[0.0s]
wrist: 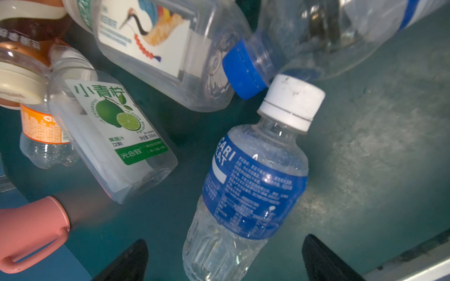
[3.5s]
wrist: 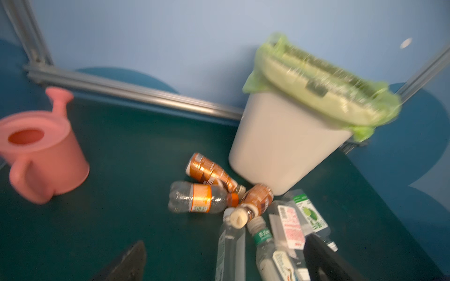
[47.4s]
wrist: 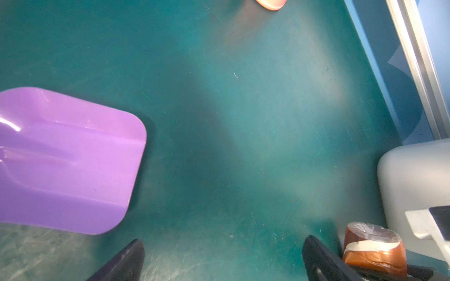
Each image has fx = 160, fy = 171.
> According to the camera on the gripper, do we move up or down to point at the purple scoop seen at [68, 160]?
Up from the camera's view.
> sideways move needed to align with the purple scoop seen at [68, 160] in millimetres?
99 millimetres to the left, approximately.
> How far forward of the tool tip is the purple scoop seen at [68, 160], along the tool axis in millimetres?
The purple scoop seen at [68, 160] is 29 millimetres ahead.
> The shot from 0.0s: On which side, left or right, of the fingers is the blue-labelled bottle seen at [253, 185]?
Right.
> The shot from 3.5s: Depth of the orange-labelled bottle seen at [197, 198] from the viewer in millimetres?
It's roughly 327 millimetres from the lens.
